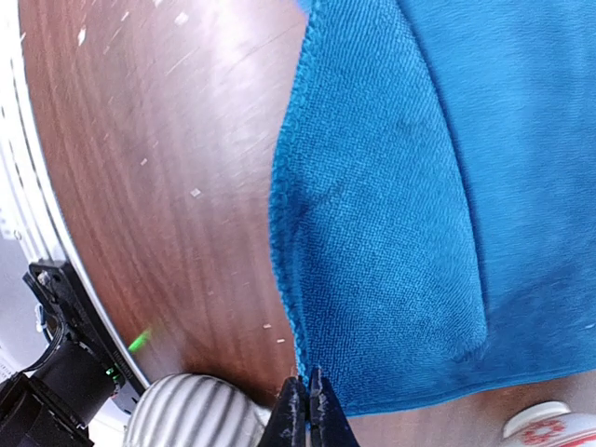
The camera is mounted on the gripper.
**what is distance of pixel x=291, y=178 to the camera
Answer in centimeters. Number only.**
11.3

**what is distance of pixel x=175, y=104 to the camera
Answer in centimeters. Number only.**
12.0

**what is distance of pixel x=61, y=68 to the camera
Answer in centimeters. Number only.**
12.4

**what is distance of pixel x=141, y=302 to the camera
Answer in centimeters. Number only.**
18.1

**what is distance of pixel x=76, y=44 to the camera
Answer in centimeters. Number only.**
11.6

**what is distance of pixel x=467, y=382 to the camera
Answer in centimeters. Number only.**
13.7

